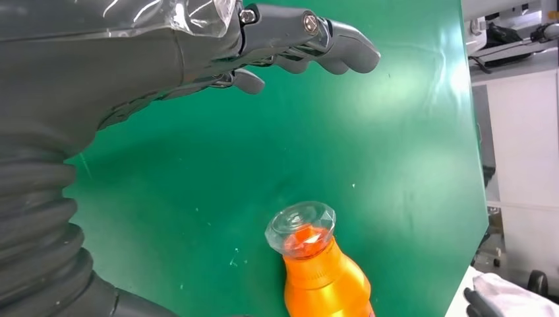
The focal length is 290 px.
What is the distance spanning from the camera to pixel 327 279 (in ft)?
0.75
